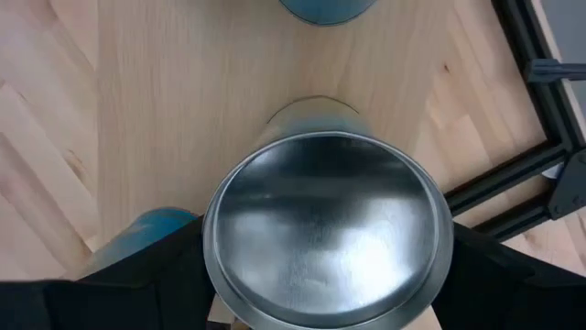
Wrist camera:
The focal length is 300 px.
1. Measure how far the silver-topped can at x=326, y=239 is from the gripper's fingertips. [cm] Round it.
3 cm
